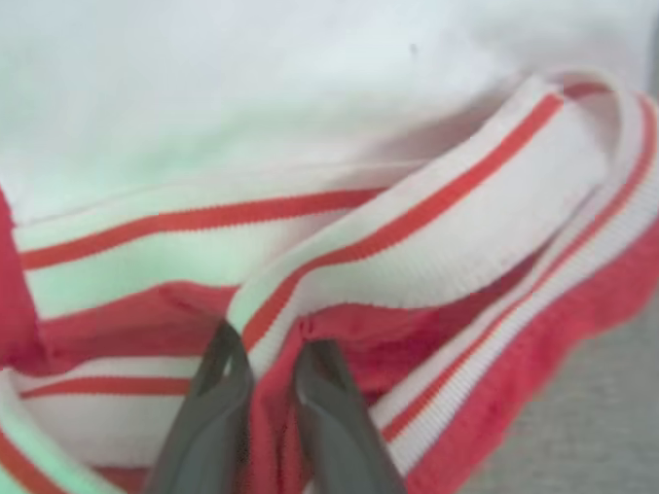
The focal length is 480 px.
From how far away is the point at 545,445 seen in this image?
0.409 feet

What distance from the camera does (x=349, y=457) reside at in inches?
2.56

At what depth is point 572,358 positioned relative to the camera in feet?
0.42

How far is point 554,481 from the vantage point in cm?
12.4

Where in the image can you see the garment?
(244, 70)
